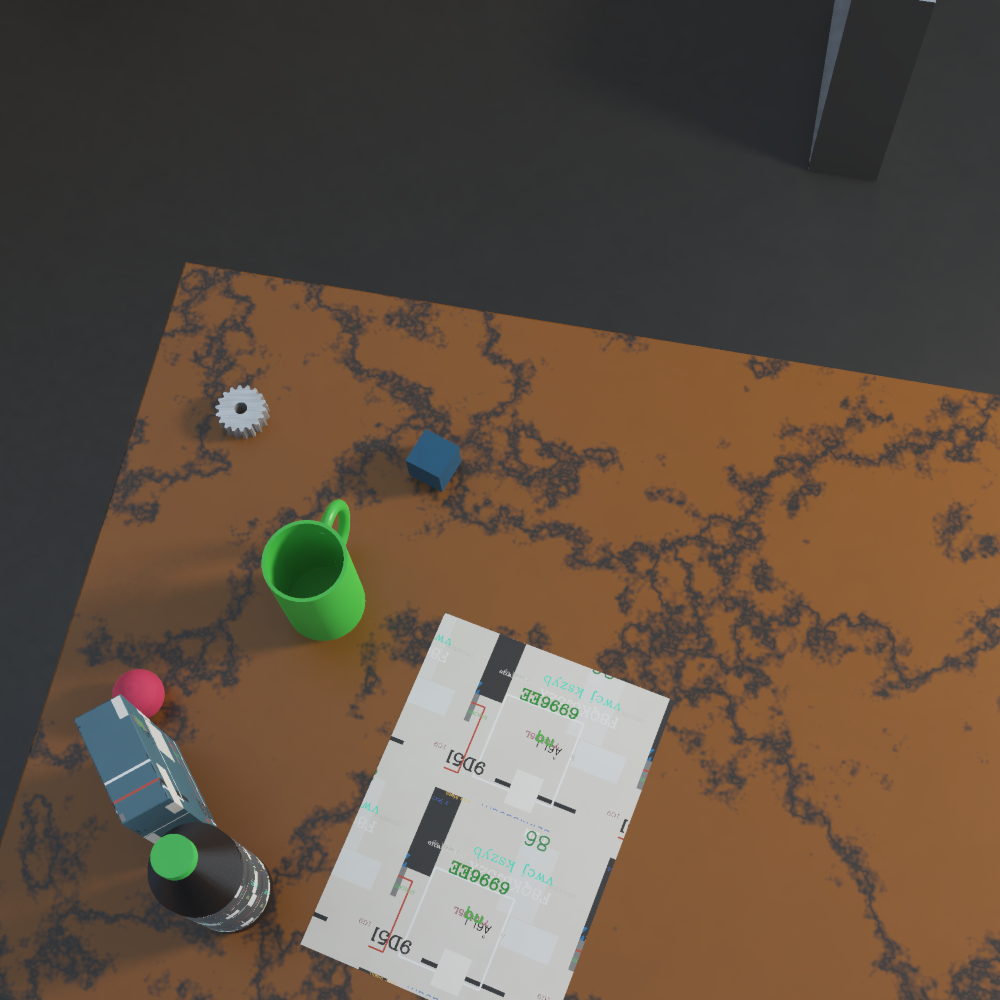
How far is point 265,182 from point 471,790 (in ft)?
4.981

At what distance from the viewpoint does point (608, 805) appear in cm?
124.7

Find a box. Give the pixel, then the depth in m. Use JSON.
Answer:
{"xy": [141, 770], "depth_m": 1.099}

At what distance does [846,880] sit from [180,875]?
0.528m

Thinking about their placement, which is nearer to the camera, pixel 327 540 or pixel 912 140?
pixel 327 540

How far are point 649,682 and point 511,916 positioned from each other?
224 millimetres

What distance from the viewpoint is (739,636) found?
1294mm

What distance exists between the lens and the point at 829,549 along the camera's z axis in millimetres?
1319

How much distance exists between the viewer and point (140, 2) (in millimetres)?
2662

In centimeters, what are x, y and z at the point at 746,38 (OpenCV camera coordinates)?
(41.8, -78.2, 257.9)

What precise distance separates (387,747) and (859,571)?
1.413 ft

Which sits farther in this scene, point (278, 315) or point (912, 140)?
point (912, 140)

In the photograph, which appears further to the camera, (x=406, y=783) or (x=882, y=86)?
(x=882, y=86)

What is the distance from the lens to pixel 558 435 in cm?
136.9

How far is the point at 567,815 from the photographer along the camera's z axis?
124.6 cm

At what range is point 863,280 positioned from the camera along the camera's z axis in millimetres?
2402

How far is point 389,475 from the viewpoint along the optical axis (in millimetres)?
1362

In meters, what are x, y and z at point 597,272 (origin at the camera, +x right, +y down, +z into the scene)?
(0.156, -0.363, 2.428)
